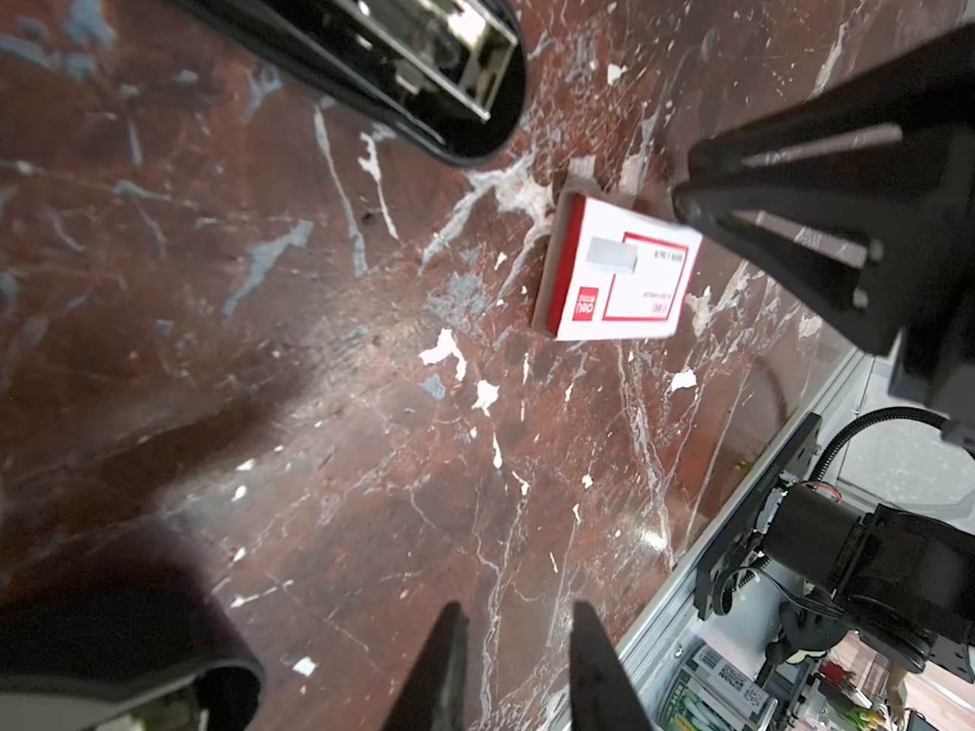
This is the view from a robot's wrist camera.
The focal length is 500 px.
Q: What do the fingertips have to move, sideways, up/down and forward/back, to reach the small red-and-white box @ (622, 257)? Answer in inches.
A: 1.4 right, 1.6 up and 3.6 forward
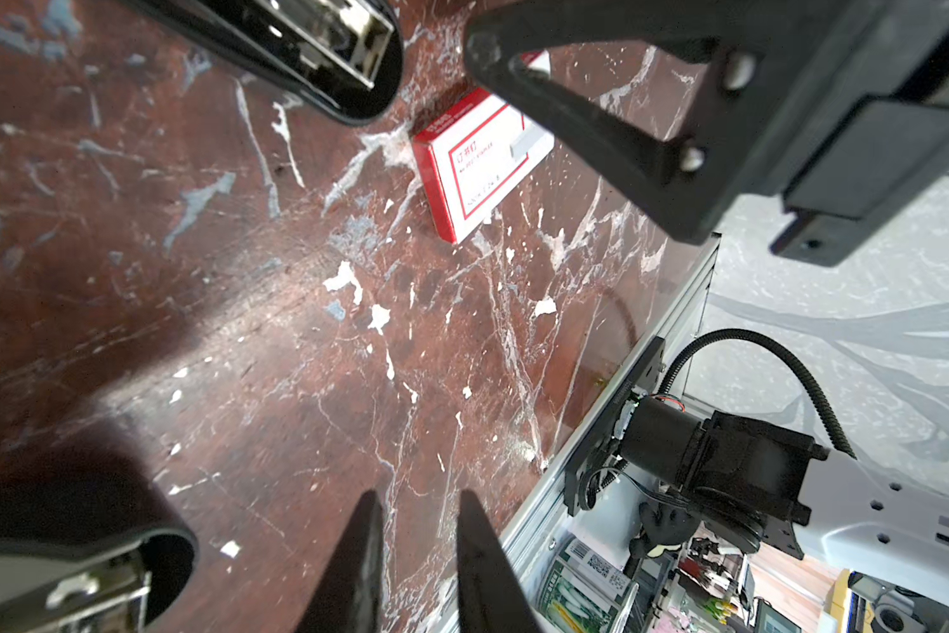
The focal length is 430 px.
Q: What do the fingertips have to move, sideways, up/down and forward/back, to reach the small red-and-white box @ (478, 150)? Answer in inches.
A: 0.9 right, 2.2 up and 3.7 forward
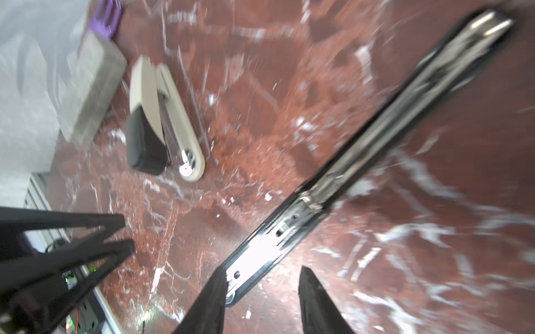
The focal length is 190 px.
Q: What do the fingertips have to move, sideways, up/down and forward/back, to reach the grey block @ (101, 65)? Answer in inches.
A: 8.9 left, 3.5 up and 9.7 forward
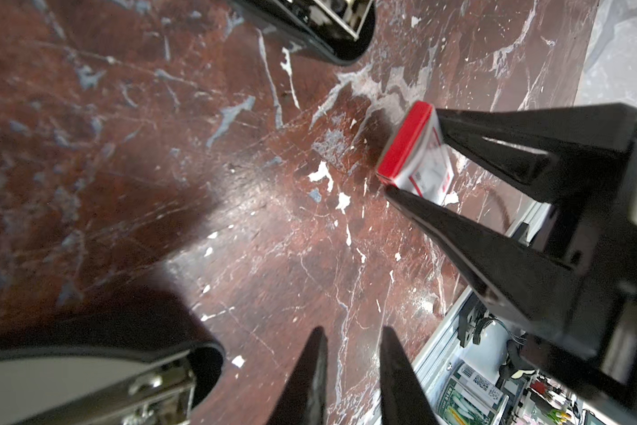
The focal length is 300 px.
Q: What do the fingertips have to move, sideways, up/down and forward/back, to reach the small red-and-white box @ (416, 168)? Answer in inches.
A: 1.2 right, 1.0 up and 2.5 forward
